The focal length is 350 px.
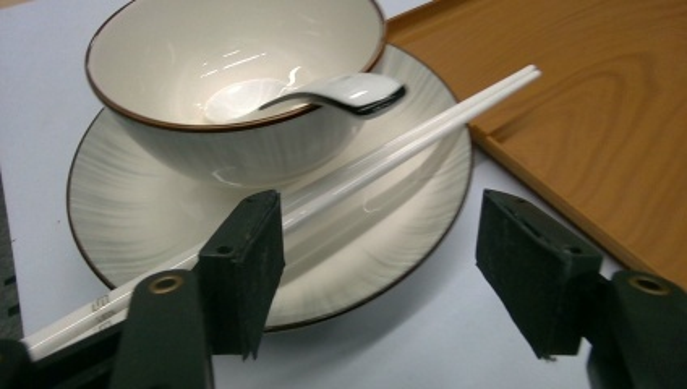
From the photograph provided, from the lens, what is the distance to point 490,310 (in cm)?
14.5

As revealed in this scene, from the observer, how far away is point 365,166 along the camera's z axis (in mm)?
152

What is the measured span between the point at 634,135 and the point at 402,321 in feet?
0.556

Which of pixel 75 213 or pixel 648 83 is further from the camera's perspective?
pixel 648 83

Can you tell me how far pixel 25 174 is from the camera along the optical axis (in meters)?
0.194

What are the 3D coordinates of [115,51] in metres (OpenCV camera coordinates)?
(-0.092, -0.058, 0.141)

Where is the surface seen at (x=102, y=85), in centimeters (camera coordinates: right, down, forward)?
(-8.7, -3.9, 12.5)

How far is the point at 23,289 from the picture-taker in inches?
6.18

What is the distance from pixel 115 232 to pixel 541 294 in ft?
0.524

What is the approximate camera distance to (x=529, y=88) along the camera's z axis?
0.715 ft

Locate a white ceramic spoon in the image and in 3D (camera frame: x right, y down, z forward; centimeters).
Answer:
(341,89), at (-0.1, -2.8, 9.4)

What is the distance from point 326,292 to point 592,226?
0.121 metres

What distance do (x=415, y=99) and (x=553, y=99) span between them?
9.0 centimetres

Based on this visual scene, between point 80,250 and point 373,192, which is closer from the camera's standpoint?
point 80,250

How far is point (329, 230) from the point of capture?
6.41 inches

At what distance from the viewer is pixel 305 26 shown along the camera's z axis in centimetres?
18.0

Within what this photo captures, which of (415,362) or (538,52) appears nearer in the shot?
(415,362)

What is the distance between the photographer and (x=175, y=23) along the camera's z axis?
16.2cm
